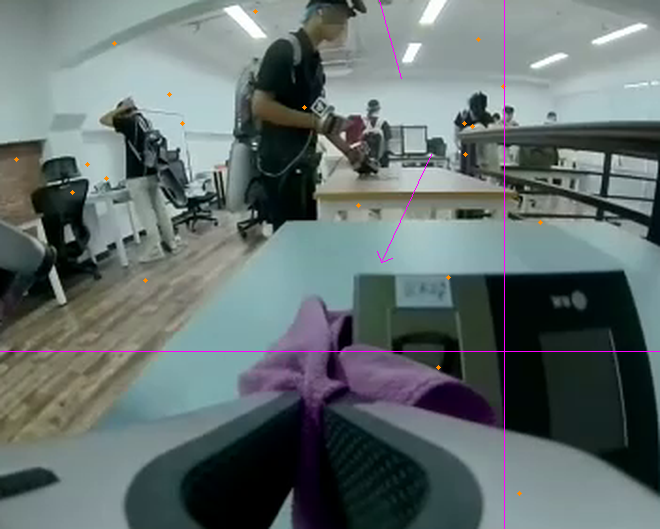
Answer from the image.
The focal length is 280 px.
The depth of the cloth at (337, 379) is 110 mm.
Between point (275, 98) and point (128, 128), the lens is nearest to point (275, 98).
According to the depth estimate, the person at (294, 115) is 1096 mm from the camera.
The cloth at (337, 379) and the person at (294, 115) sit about 1203 mm from each other.
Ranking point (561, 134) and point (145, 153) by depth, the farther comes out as point (145, 153).
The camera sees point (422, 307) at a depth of 126 mm.
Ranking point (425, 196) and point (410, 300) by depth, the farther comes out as point (425, 196).
